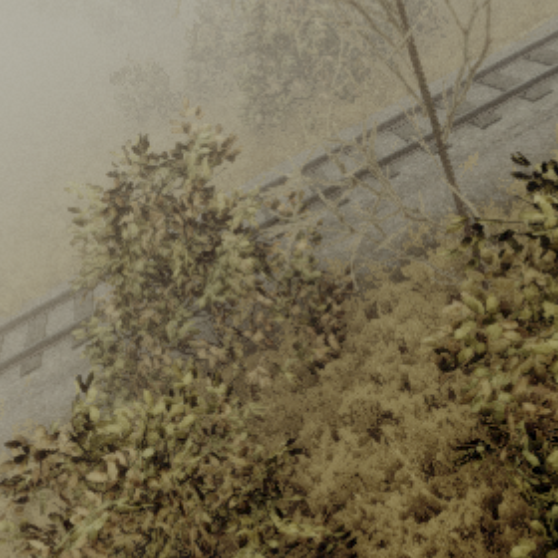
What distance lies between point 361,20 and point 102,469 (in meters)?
15.1

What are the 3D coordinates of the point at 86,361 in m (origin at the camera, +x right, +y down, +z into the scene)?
(-3.20, 1.45, 11.04)

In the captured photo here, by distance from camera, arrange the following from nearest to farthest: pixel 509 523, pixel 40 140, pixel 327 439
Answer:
pixel 509 523, pixel 327 439, pixel 40 140

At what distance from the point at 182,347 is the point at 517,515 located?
5.24 meters

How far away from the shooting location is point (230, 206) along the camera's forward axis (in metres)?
8.74

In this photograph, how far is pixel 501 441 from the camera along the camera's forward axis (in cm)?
471

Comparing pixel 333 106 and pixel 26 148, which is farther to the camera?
pixel 26 148

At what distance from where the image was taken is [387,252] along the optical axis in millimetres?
10091

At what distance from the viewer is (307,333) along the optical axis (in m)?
8.91

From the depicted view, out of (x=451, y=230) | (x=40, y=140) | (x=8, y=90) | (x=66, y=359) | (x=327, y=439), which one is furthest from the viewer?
(x=8, y=90)

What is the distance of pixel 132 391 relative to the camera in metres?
8.88

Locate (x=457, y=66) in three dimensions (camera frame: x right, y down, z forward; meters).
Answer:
(4.33, -5.00, 15.40)

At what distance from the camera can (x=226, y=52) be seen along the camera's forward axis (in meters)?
22.2

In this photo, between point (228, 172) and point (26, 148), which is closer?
point (228, 172)

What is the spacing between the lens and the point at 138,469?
468cm

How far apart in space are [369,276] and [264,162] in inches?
262

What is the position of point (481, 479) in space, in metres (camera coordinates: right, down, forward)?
(1.99, 1.96, 5.92)

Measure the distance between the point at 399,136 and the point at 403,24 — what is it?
6.03 metres

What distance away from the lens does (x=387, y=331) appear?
349 inches

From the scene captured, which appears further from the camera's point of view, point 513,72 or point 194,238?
point 513,72

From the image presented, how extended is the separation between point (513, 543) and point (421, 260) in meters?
3.85

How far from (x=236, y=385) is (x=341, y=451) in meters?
2.52

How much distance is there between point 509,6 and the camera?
17.4 metres
